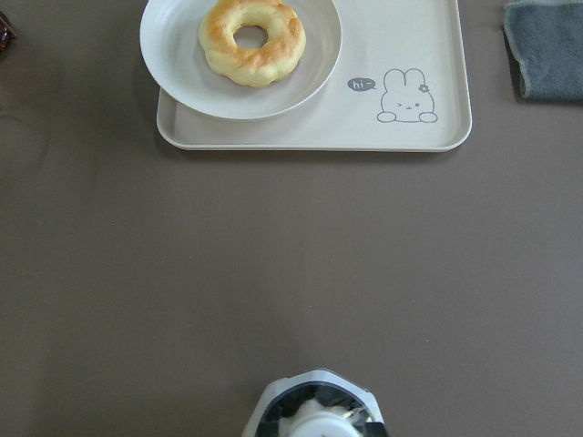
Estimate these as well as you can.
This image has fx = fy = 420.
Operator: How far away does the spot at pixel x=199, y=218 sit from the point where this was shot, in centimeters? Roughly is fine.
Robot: 40 centimeters
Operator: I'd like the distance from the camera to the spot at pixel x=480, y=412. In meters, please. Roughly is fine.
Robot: 0.34 meters
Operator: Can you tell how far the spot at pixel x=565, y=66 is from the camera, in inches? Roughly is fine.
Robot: 17 inches
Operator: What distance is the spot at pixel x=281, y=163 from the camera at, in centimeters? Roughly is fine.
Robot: 41 centimeters
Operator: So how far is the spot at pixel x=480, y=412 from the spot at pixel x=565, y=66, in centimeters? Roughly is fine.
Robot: 35 centimeters
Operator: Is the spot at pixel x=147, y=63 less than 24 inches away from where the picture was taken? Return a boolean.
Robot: true
